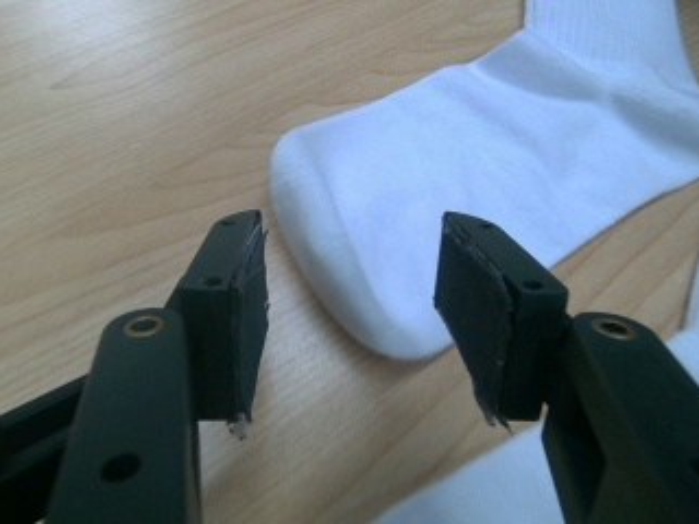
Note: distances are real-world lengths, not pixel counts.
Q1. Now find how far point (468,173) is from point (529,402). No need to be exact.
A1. 10 cm

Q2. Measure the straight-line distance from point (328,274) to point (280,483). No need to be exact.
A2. 6 cm

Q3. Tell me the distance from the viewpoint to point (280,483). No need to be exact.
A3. 12 cm

